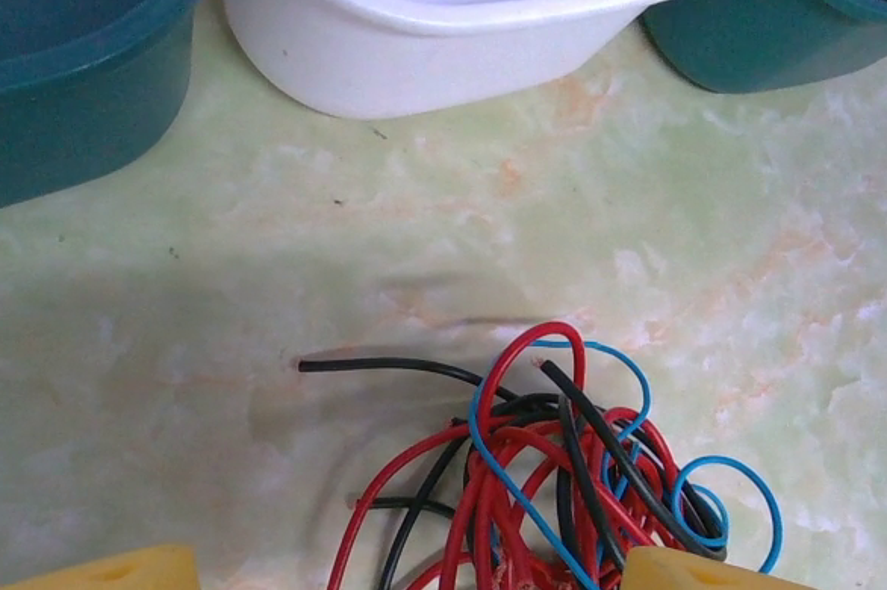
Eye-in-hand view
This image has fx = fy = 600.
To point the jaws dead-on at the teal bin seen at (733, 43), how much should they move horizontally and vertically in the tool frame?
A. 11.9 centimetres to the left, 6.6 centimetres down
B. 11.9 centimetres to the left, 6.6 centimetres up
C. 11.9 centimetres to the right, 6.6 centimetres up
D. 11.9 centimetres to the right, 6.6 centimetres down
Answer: C.
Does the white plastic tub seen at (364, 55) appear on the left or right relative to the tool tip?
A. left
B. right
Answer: A.
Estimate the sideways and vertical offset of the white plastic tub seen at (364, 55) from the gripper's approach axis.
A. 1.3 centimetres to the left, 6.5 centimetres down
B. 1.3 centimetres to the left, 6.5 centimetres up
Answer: B.
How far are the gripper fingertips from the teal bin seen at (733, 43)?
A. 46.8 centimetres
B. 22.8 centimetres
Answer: B.
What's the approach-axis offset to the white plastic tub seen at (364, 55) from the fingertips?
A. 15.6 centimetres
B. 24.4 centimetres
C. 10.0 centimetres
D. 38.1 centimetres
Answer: C.
